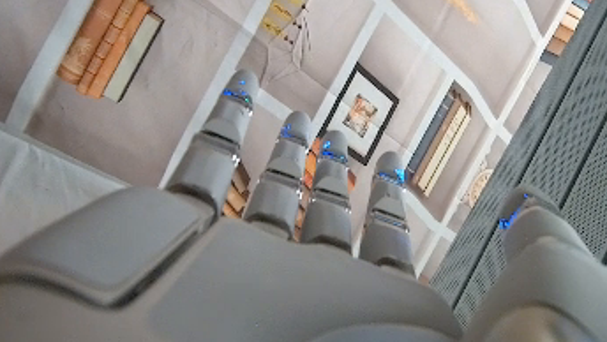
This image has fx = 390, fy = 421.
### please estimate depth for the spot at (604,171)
Close to 118.9 cm.

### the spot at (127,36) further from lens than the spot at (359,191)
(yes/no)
No.

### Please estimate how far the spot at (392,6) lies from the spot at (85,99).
approx 40.6 cm

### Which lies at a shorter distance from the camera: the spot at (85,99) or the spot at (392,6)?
Going with the spot at (85,99).

